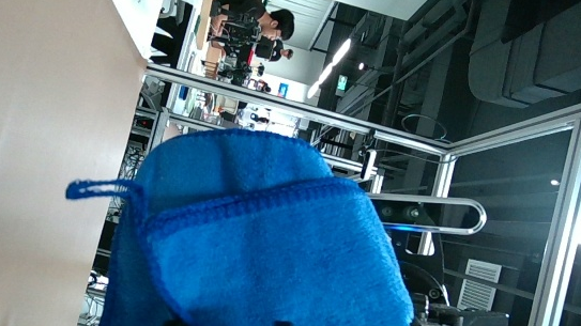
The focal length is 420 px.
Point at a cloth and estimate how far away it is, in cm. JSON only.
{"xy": [242, 236], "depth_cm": 16.5}
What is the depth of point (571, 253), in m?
0.864
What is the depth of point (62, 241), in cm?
109.8
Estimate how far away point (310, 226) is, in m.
0.171
